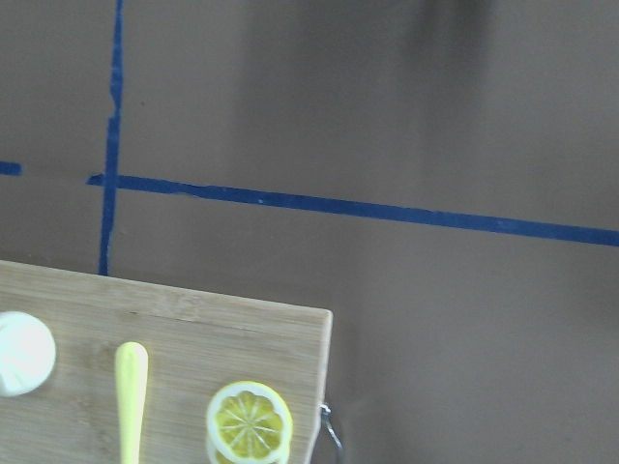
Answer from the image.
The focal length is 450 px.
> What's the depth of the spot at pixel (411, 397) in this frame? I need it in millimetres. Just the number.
313
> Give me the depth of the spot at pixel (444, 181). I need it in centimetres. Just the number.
29.8
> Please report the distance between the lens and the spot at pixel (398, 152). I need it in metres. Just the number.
0.301
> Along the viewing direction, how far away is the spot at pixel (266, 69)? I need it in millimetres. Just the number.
307
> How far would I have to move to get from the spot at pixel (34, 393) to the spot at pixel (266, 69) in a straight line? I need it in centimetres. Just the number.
28.8
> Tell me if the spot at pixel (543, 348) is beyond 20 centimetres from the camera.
Yes
